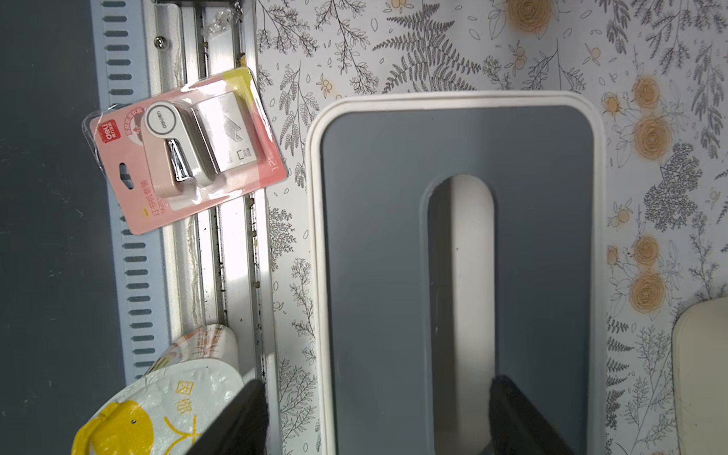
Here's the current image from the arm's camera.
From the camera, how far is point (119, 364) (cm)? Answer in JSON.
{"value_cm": 31.3}
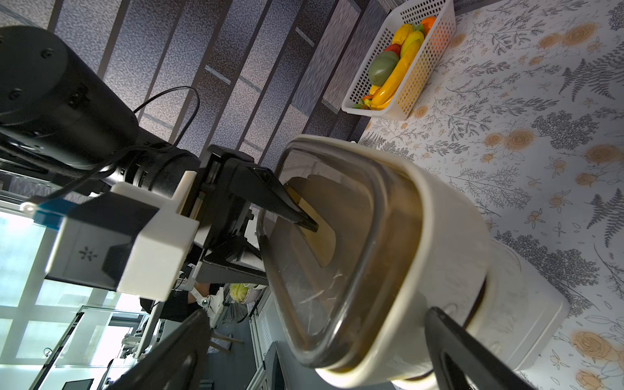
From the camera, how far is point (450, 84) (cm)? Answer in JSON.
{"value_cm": 57.0}
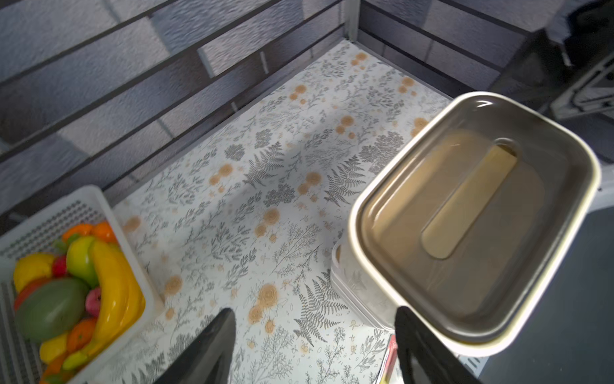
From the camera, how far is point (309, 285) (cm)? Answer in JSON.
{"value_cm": 50.0}
